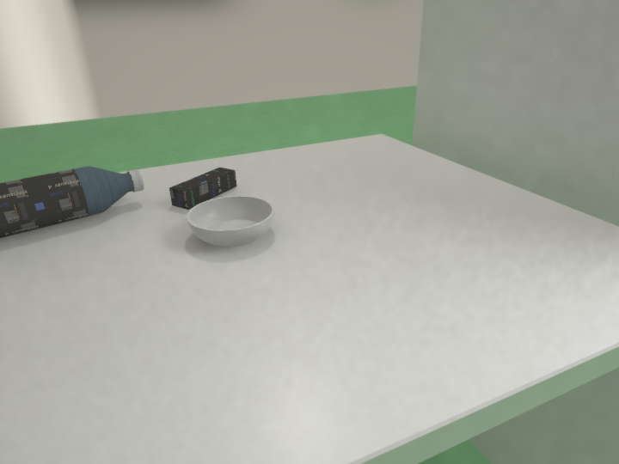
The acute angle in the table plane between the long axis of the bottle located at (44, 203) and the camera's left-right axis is 37°.
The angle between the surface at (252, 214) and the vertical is 40°.
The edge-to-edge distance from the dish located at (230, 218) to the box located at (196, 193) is 5 cm.
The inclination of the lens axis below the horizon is 26°.
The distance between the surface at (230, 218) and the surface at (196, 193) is 8 cm.
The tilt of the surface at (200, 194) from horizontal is 90°.
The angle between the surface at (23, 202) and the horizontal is 65°.
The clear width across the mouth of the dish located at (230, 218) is 10 cm.
